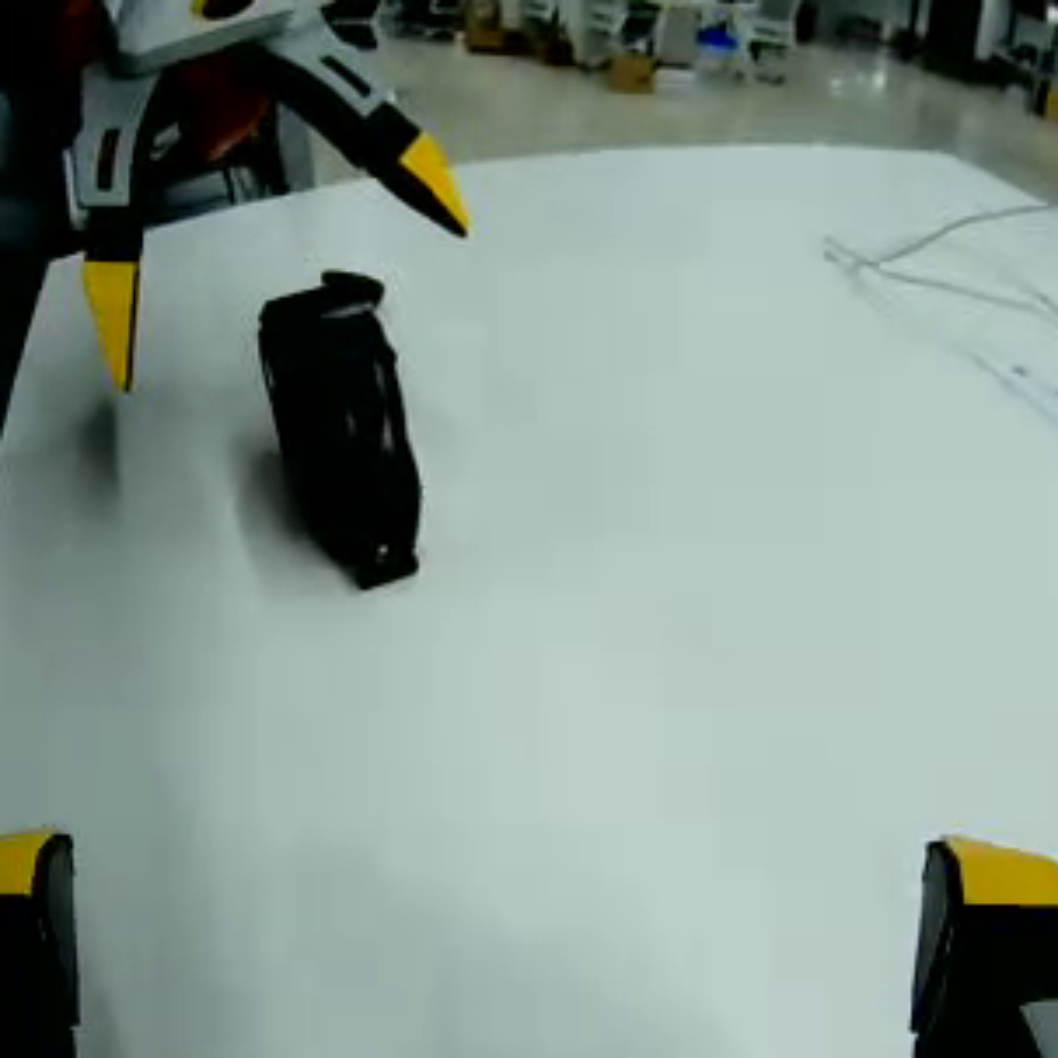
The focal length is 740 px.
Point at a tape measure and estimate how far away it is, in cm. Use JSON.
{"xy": [340, 424], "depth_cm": 25.4}
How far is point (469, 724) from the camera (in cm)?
22.4
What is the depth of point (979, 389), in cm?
37.2
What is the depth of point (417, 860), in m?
0.19
